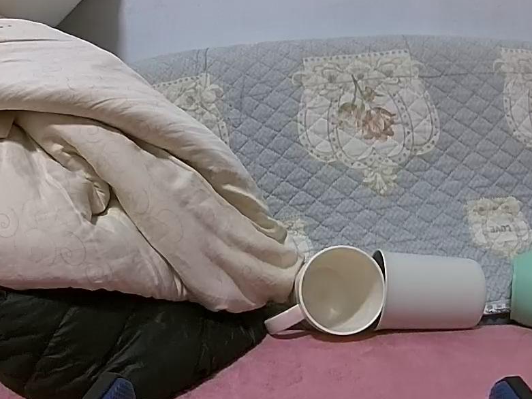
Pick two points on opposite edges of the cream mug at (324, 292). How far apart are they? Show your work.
Physical size ≈ 7.8 cm
Edges: (324, 332), (326, 247)
Apparent size = sqrt((326 - 324)^2 + (332 - 247)^2) = 85 px
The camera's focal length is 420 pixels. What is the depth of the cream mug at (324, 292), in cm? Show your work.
Depth = focal length * physical size / apparent size = 420 * 7.8 / 85 = 38.5 cm
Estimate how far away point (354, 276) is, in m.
0.39
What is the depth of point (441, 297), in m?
0.39
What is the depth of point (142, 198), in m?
0.30
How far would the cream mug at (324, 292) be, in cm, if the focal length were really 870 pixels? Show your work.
Depth = focal length * physical size / apparent size = 870 * 7.8 / 85 = 79.8 cm
